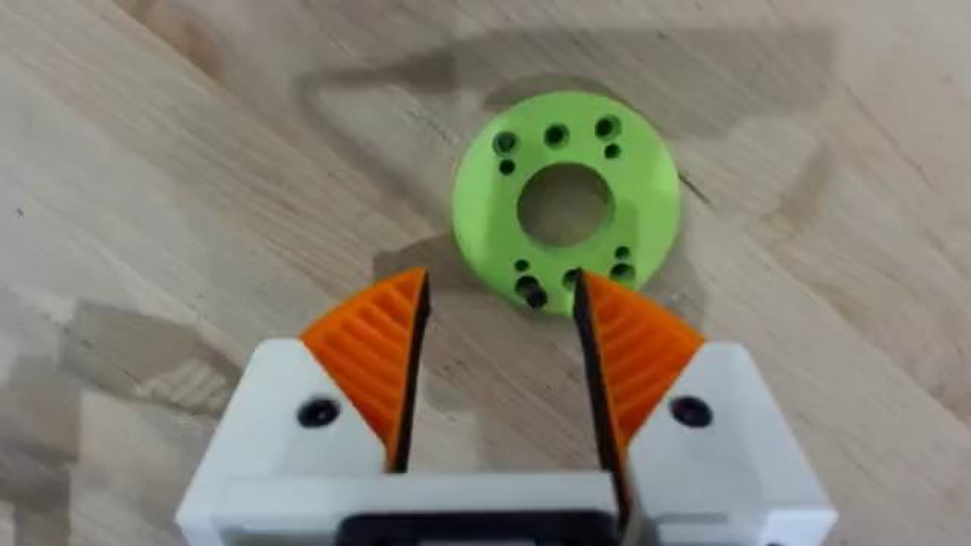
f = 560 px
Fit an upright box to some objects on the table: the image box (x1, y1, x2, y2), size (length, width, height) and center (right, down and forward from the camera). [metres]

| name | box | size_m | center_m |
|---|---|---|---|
| green plastic ring | [454, 93, 680, 314] | [0.086, 0.082, 0.020] | [0.031, -0.029, 0.224] |

